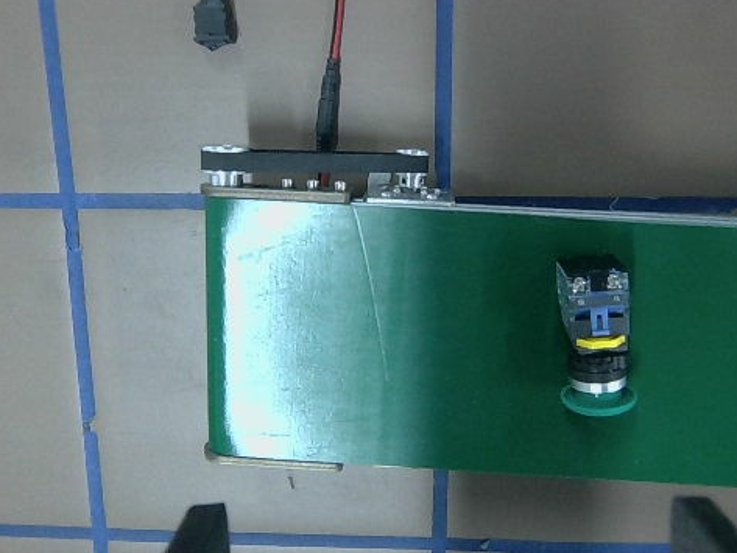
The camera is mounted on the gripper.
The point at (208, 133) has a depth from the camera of 0.433 m.
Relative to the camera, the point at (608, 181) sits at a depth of 0.441 m.
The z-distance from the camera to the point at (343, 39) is 0.421 m.
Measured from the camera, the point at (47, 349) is 0.466 m away.
